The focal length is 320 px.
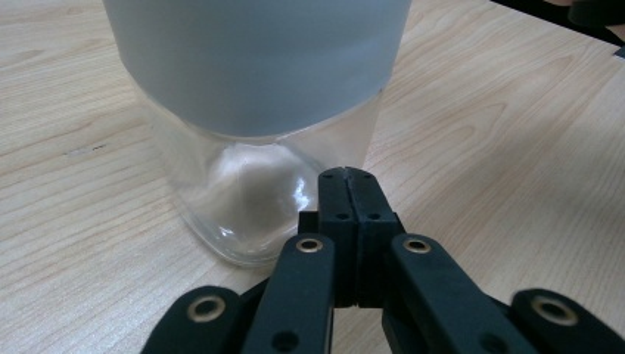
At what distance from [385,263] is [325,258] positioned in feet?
0.06

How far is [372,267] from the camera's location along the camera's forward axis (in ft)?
0.27

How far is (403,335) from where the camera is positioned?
0.222 feet

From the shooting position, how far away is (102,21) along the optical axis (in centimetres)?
36.9

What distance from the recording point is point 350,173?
123 millimetres

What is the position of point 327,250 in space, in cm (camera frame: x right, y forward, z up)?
(0.3, 7.2, -1.6)

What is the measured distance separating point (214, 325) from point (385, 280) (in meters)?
0.04

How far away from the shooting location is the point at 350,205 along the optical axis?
0.09 m

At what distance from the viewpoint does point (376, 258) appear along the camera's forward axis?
82 millimetres

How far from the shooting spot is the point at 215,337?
0.166 ft

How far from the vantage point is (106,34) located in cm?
33.7

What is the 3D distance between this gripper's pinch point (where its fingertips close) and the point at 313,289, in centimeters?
5.6

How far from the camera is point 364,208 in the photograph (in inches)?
3.43

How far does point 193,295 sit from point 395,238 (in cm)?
4.6

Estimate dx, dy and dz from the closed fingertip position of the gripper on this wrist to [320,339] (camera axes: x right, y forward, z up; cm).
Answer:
(-0.8, -6.5, -1.7)

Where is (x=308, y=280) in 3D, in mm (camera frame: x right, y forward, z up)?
(-1, 62, -20)

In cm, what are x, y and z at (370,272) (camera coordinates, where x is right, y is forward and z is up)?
(1.5, 8.3, -2.5)

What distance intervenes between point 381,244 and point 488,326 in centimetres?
3.3

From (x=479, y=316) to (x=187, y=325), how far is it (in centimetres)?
4.9
